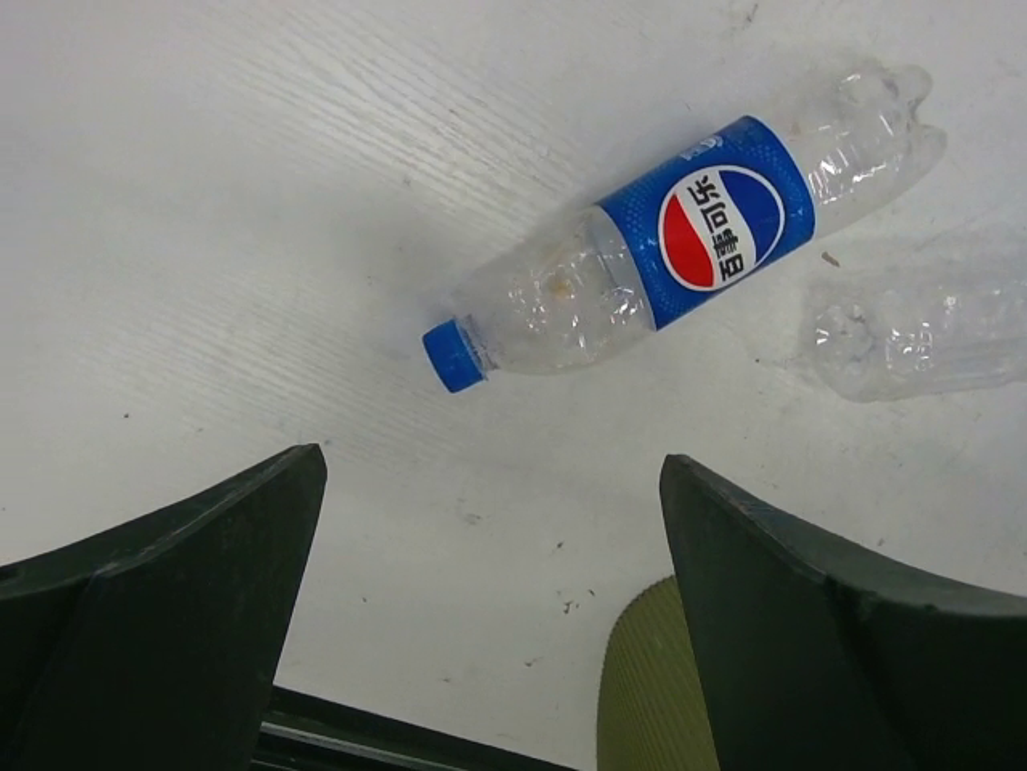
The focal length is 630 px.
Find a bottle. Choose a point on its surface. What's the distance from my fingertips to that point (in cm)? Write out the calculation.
Where the fingertips would meet: pixel (489, 465), depth ≈ 14.9 cm
Bottle: pixel (782, 177), depth ≈ 25.0 cm
Ahead = object depth - fingertip depth = 25.0 - 14.9 = 10.1 cm
Right of the fingertips ≈ 11.3 cm
Down from the fingertips ≈ -10.3 cm
Distance = √(ahead² + right² + down²) = √(10.1² + 11.3² + (-10.3)²) = 18.3 cm
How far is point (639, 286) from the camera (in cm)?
25.8
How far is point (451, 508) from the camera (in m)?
0.332
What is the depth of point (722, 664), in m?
0.107
